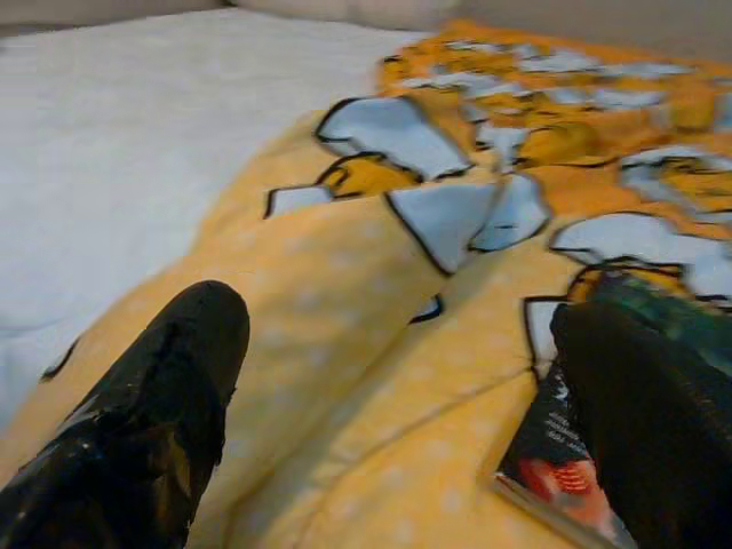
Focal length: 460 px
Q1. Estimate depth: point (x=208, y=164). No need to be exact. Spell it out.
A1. four hundred ninety millimetres

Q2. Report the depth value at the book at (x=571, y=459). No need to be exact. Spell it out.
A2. two hundred twenty-seven millimetres

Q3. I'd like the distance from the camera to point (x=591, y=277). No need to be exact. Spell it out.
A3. three hundred forty-two millimetres

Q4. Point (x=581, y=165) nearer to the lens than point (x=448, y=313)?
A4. no

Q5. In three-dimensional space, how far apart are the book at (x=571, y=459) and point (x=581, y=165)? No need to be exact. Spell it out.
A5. three hundred sixty-seven millimetres

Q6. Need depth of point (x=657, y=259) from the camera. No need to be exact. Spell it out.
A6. three hundred sixty-three millimetres

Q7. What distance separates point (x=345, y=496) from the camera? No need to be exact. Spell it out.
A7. two hundred twenty-four millimetres

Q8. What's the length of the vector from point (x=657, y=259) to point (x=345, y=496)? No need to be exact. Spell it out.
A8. three hundred one millimetres

